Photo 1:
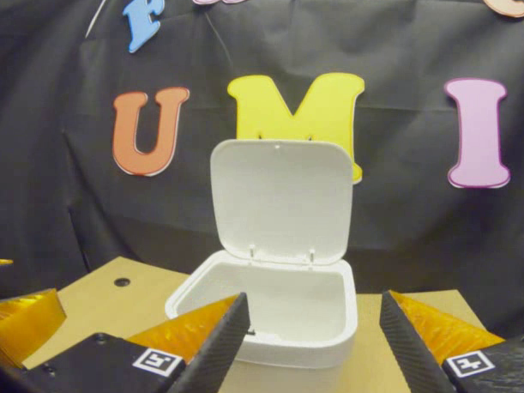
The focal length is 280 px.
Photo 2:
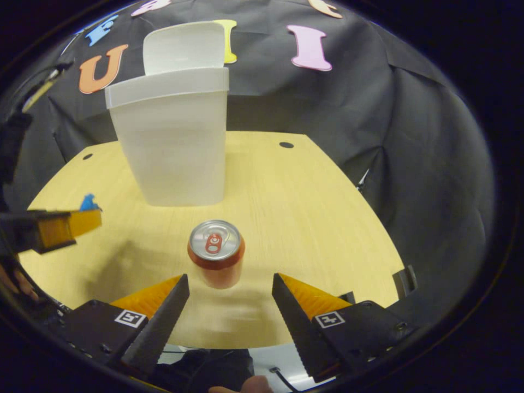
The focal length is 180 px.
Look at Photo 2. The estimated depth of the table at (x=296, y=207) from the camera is 368 millimeters.
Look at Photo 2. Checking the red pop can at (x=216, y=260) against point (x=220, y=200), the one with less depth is the red pop can at (x=216, y=260).
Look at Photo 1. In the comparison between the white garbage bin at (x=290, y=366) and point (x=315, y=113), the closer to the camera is the white garbage bin at (x=290, y=366).
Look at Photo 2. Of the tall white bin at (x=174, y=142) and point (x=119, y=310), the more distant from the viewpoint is the tall white bin at (x=174, y=142).
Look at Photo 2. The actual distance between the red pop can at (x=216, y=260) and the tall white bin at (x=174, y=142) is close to 205 millimeters.
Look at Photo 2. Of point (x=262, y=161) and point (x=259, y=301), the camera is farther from point (x=262, y=161).
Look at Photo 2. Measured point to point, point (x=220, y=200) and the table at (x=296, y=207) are 163 millimeters apart.
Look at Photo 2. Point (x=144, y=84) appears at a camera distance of 147 millimeters.
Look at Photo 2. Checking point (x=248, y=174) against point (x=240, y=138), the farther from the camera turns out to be point (x=240, y=138).
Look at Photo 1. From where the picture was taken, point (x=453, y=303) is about 532 millimeters away.
